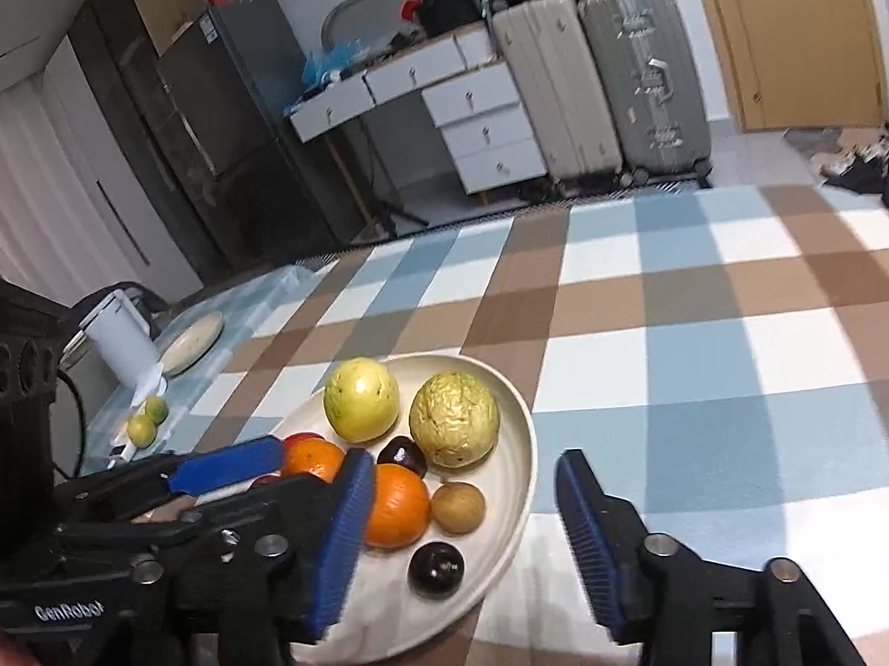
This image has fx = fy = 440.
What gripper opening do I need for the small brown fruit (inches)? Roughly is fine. 1
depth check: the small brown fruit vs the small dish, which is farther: small dish
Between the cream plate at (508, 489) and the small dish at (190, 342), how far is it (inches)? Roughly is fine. 36
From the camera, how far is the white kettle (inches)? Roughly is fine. 33
